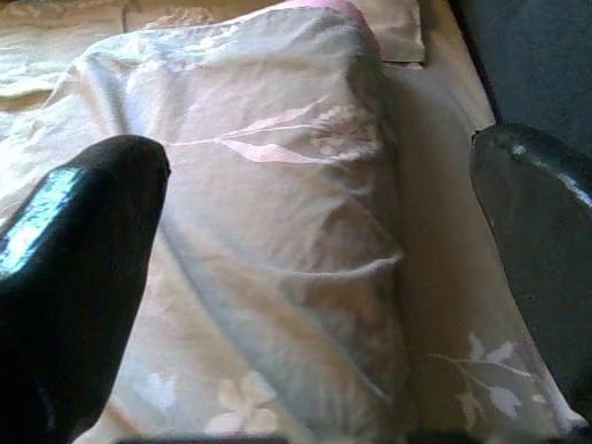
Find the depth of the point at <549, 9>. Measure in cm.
32.3
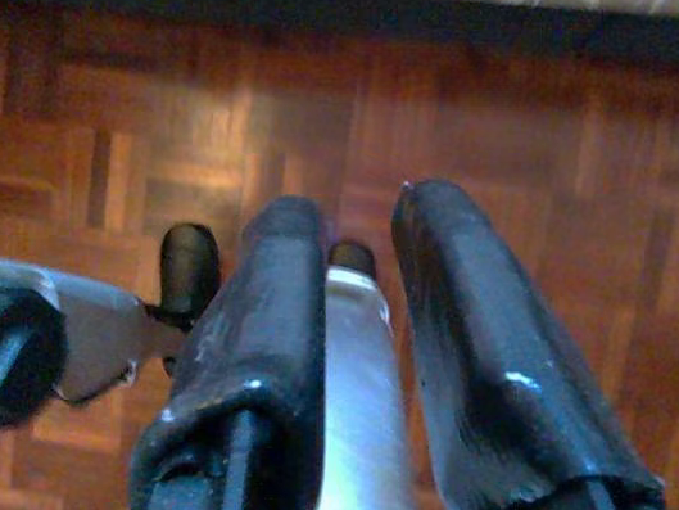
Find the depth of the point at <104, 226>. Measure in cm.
70.1
